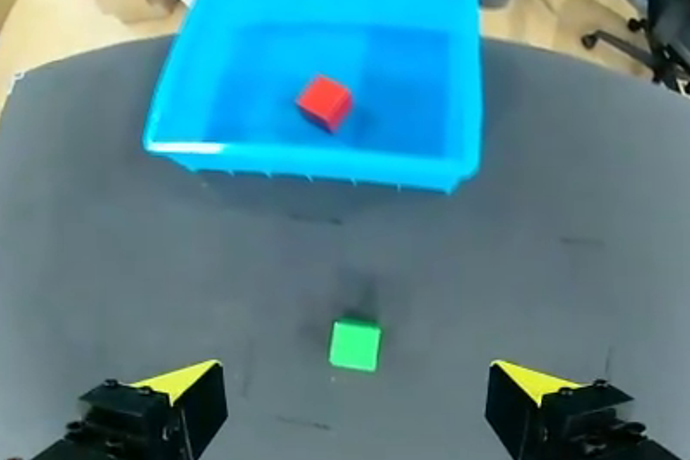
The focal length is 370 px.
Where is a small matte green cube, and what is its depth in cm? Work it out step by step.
Location: (355, 338)
Opposite edges: (330, 342), (378, 347)
Span in the image = √((378 − 330)² + (347 − 342)²) = 48 px
Actual span ≈ 3.2 cm
Distance = focal length × actual span / span in the image = 370 × 3.2 / 48 = 24.7 cm
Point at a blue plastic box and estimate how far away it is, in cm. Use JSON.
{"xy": [395, 33], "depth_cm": 28.7}
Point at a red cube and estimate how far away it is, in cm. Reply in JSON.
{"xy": [325, 99], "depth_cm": 25.1}
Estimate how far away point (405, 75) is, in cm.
28.2
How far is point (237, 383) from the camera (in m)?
0.260
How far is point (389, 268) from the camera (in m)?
0.267
